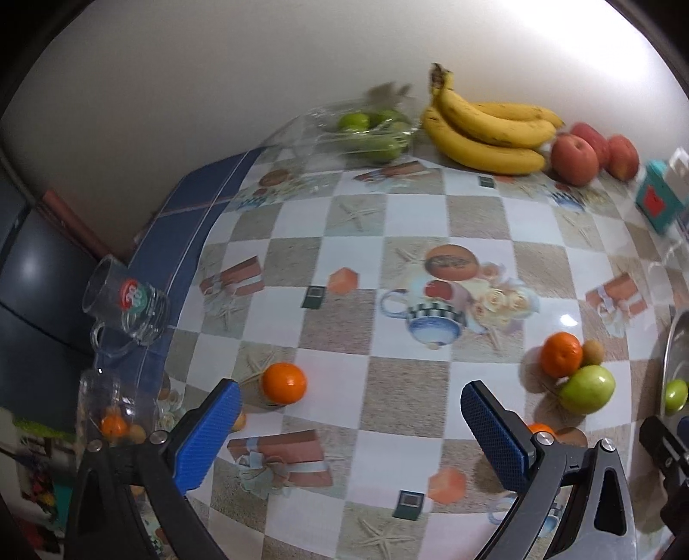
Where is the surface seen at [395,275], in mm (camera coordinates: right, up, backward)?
(43, 26, -244)

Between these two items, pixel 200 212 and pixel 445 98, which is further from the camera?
pixel 200 212

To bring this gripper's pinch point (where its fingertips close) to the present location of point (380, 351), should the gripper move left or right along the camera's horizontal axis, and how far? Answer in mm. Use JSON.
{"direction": "right", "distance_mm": 27}

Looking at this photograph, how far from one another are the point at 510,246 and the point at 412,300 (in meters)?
0.119

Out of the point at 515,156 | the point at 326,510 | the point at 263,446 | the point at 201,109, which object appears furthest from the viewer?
the point at 201,109

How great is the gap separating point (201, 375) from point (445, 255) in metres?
0.283

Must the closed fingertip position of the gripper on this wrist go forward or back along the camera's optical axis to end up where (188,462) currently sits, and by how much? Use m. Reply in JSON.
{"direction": "back", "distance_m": 0.073}

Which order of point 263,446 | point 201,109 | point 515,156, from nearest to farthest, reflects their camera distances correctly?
point 263,446, point 515,156, point 201,109

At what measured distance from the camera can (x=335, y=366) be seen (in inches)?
8.72

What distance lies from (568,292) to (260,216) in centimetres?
37.1

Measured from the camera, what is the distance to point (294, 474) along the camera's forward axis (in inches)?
7.29

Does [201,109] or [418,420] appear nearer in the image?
[418,420]

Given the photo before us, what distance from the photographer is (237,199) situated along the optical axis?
0.369m

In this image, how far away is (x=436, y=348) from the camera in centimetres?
20.7

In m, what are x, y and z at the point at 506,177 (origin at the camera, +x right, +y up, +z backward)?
(0.200, 0.160, -0.265)

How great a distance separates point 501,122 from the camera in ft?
0.739

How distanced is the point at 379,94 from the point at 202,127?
14.75 inches

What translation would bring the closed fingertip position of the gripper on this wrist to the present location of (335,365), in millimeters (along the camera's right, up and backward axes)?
(-12, -18, -91)

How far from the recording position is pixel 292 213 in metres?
0.313

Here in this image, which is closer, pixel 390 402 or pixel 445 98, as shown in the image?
pixel 390 402

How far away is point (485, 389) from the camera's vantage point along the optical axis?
3.67 inches

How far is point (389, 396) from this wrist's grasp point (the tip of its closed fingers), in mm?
86

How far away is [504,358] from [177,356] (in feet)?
1.141

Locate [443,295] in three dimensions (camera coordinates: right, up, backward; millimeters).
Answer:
(84, 7, -224)

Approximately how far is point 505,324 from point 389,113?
0.332 metres

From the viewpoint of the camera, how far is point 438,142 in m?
0.276

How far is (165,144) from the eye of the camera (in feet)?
1.439
